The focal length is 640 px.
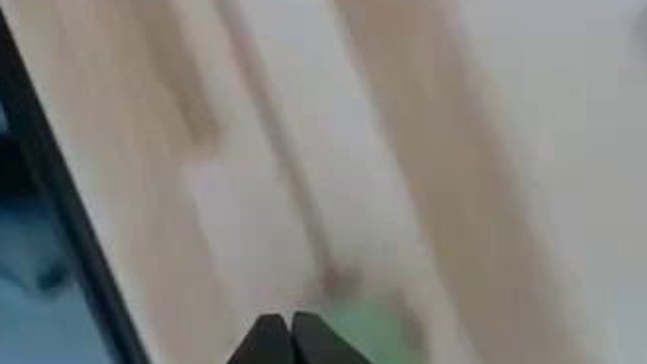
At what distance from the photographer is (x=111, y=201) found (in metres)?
0.284

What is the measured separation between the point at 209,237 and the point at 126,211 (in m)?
0.042

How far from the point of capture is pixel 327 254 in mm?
269

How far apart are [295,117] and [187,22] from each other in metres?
0.061

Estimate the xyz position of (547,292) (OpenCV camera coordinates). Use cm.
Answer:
(8.3, 4.2, 25.5)

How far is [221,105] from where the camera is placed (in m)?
0.268

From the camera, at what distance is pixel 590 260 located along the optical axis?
0.251m

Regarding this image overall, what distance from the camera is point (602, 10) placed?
0.239m

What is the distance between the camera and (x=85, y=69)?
27.7 centimetres

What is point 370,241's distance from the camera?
26.5cm

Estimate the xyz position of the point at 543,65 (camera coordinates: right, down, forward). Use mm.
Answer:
(75, -40, 245)

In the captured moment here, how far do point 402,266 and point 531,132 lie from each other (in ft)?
0.226

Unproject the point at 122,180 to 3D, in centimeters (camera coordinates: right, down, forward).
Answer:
(-9.2, -0.1, 28.2)

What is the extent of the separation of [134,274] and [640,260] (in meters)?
0.204

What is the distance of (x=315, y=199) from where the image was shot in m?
0.267

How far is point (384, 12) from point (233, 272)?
0.123 m

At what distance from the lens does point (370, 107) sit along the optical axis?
10.15 inches

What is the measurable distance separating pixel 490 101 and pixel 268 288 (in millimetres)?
116
